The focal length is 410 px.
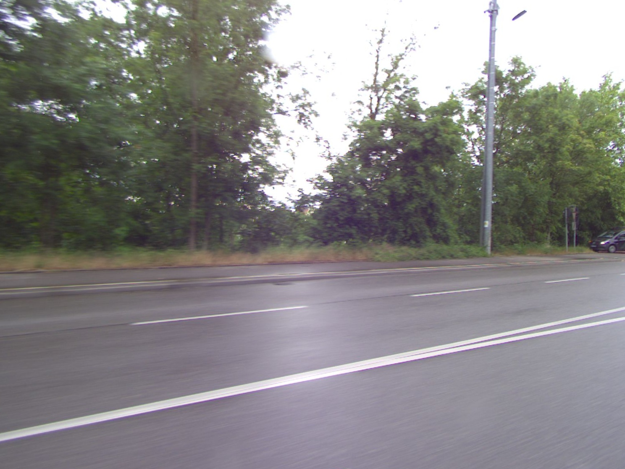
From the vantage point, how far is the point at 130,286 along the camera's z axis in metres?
9.33

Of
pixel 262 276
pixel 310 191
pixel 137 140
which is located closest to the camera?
pixel 262 276

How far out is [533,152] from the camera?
24798 mm

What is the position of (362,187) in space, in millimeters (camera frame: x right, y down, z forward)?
(2303, -2081, 19016)

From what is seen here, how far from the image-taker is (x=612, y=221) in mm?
40875

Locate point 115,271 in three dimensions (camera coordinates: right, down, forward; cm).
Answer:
(-516, 94, 1093)

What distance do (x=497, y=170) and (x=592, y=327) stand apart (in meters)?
17.8

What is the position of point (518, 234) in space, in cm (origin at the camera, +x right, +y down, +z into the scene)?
(1331, 2, 2650)

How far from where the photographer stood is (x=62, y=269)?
10809 millimetres

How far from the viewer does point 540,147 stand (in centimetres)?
2226

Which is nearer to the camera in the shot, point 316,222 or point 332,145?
point 316,222

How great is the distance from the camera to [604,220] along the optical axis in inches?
1467

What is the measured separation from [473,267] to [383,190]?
5.15m

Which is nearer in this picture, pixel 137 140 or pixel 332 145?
pixel 137 140

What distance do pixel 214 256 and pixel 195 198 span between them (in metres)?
3.36

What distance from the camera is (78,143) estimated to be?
12.2 m

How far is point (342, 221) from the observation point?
61.2 feet

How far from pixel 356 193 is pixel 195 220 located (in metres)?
6.72

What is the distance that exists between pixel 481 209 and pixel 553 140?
543 centimetres

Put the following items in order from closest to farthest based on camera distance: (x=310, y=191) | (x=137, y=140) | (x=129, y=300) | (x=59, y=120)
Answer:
(x=129, y=300) < (x=59, y=120) < (x=137, y=140) < (x=310, y=191)

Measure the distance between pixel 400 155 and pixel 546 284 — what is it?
1235cm

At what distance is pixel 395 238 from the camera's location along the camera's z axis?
20589mm

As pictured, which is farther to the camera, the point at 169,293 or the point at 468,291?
the point at 468,291
